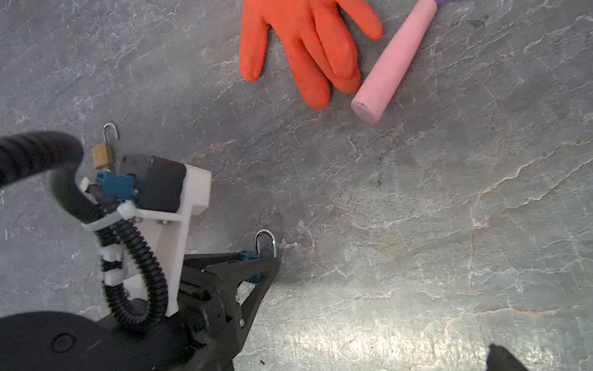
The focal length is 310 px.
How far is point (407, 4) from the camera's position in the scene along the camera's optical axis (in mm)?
249

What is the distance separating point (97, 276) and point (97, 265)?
13 mm

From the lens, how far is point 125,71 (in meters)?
0.426

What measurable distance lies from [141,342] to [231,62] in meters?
0.254

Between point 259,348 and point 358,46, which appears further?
point 259,348

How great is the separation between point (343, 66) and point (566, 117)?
0.561ft

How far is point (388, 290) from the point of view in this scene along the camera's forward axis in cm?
25.0

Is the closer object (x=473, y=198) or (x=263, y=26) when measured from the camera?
(x=473, y=198)

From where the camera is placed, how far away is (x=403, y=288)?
24.4cm

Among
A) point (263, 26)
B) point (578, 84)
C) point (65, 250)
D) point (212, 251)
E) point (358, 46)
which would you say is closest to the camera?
point (578, 84)

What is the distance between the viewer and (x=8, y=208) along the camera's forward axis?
547 mm

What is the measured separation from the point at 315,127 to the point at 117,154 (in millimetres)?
274

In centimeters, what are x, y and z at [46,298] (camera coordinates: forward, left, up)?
(49.2, 33.5, -14.7)

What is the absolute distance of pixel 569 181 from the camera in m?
0.187

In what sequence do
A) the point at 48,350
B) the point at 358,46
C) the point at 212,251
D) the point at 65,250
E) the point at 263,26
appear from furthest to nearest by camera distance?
the point at 65,250, the point at 212,251, the point at 263,26, the point at 358,46, the point at 48,350

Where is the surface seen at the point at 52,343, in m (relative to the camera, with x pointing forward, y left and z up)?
(0.127, 0.085, -0.053)

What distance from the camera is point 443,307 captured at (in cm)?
22.7

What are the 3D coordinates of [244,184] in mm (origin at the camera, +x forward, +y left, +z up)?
(329, 49, 1)

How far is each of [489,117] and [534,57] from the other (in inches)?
1.99

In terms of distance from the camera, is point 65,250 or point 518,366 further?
point 65,250

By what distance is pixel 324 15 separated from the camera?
26.4 centimetres

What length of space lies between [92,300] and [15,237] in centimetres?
19.0

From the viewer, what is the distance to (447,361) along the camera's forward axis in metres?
0.224
